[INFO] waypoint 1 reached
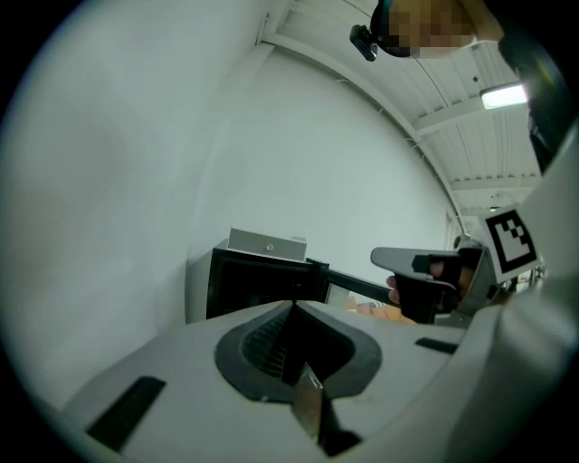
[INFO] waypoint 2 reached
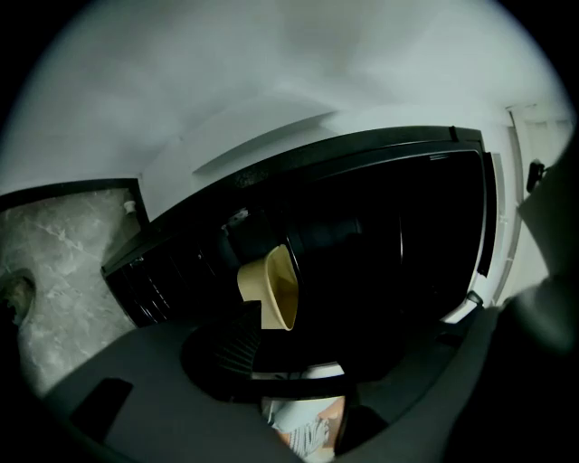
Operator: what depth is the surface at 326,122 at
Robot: 14.5 inches.
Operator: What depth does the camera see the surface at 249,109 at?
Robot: 12.6 inches.
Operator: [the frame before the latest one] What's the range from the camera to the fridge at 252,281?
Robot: 16.7 inches.
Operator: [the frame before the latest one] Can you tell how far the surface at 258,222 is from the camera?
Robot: 29.8 inches.
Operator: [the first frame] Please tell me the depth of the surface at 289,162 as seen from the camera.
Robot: 31.6 inches.
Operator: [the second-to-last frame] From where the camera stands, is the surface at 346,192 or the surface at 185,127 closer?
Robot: The surface at 185,127.
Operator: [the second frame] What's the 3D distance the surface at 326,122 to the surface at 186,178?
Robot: 19.7 inches.
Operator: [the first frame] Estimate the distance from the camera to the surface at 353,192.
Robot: 39.1 inches.
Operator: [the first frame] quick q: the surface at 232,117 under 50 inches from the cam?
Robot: Yes.
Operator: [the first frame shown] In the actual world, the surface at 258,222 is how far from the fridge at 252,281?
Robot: 15.8 inches.
